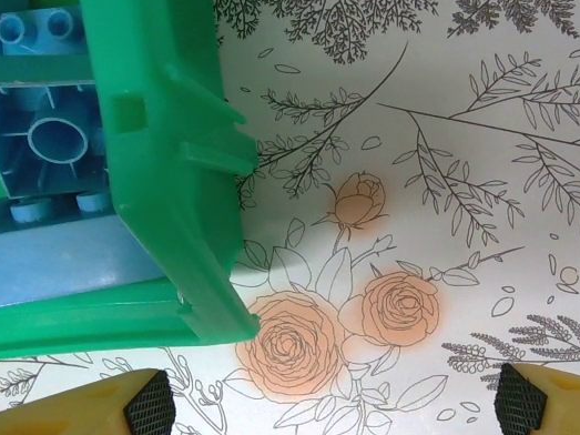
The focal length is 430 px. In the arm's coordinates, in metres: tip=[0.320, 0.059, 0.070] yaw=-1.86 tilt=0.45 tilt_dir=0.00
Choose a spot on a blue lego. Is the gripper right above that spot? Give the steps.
Blue lego: pixel (53, 239)
Spot straight below the gripper: (355, 321)
Offset right in the image ~ -0.070 m
Offset up in the image ~ 0.032 m
Image right, in the arm's axes = (cos(yaw), sin(yaw)) = (cos(-1.86), sin(-1.86)) = (-0.285, -0.958)
Image up, in the arm's axes = (-sin(yaw), cos(yaw)) = (0.958, -0.285)
Move = offset right * image right + offset up * image up = -0.070 * (-0.285, -0.958) + 0.032 * (0.958, -0.285) = (0.051, 0.058) m
Goal = tip + move = (0.320, 0.059) + (0.051, 0.058) = (0.371, 0.117) m
Length of the move = sqrt(0.051**2 + 0.058**2) = 0.077 m
Lined up (within 0.02 m)? 0.077 >= 0.02, so no
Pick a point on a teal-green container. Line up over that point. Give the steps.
Teal-green container: pixel (176, 150)
Spot straight below the gripper: (355, 321)
Offset right in the image ~ -0.026 m
Offset up in the image ~ 0.050 m
Image right, in the arm's axes = (cos(yaw), sin(yaw)) = (cos(-1.86), sin(-1.86)) = (-0.285, -0.958)
Image up, in the arm's axes = (-sin(yaw), cos(yaw)) = (0.958, -0.285)
Move = offset right * image right + offset up * image up = -0.026 * (-0.285, -0.958) + 0.050 * (0.958, -0.285) = (0.055, 0.011) m
Goal = tip + move = (0.320, 0.059) + (0.055, 0.011) = (0.375, 0.070) m
Length of the move = sqrt(0.055**2 + 0.011**2) = 0.056 m
Lined up before the move (within 0.02 m)? 0.056 >= 0.02, so no
